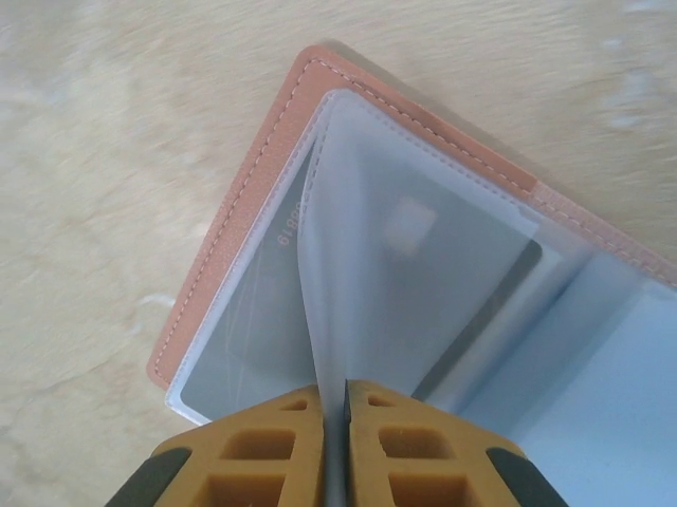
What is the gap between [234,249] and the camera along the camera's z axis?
0.109 metres

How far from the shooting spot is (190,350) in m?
0.121

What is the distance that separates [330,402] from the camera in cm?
8.3

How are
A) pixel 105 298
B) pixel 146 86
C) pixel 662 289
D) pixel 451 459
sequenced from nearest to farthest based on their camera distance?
pixel 451 459 → pixel 662 289 → pixel 146 86 → pixel 105 298

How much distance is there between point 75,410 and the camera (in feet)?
0.471

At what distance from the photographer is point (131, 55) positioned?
106mm

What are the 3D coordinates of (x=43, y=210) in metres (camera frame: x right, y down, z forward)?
(-0.089, -0.012, 0.126)

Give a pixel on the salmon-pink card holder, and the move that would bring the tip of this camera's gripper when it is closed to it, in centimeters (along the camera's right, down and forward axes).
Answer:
[245, 202], offset (-2.4, -4.6, 1.3)

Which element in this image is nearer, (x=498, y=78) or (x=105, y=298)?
(x=498, y=78)

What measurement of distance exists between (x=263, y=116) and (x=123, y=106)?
41 millimetres

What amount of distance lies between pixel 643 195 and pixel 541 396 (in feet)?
0.158

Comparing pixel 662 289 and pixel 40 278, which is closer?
pixel 662 289

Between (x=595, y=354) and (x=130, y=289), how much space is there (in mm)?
123

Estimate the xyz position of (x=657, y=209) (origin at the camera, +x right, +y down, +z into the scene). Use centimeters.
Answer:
(6.6, -0.9, 8.5)

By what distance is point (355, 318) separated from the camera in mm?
97

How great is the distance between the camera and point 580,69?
0.272 feet

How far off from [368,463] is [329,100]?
0.240 ft

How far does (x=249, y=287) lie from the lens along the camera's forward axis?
0.352 feet

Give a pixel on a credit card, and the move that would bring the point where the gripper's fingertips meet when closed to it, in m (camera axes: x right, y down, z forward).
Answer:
(249, 329), offset (-0.023, -0.014, 0.015)
